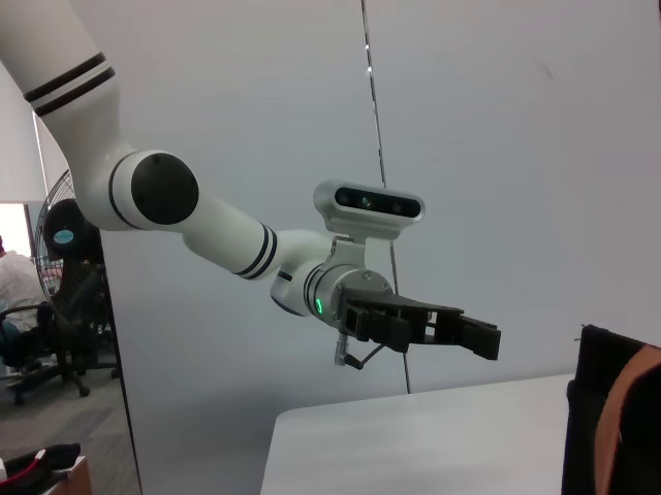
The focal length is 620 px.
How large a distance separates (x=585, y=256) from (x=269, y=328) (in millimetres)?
469

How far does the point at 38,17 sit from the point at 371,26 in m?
0.514

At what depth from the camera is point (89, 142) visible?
0.482 meters

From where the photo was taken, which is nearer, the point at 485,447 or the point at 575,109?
the point at 485,447

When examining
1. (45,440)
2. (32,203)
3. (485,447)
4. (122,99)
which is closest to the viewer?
(485,447)

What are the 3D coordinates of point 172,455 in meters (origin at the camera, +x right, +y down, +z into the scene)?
(-0.237, 0.299, 0.911)

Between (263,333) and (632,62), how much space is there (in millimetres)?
648

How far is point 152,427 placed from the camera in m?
0.907

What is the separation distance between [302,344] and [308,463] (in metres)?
0.196

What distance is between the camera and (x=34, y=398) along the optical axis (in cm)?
288.3

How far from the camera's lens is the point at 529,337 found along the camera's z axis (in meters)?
0.924

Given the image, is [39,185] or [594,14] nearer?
[594,14]

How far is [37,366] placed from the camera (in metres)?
3.049

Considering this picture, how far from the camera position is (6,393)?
2976 mm

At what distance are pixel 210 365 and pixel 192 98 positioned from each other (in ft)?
1.238

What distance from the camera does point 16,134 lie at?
301.2 centimetres

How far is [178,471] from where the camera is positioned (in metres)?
0.912

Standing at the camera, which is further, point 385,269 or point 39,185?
point 39,185

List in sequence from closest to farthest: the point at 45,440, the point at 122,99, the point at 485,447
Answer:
the point at 485,447
the point at 122,99
the point at 45,440

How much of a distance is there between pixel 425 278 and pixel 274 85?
348 millimetres

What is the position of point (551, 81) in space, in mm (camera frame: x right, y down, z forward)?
(300, -235, 886)

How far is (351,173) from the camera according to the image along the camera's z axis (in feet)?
2.909

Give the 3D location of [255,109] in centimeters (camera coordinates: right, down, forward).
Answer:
(-11.4, -19.4, 87.2)
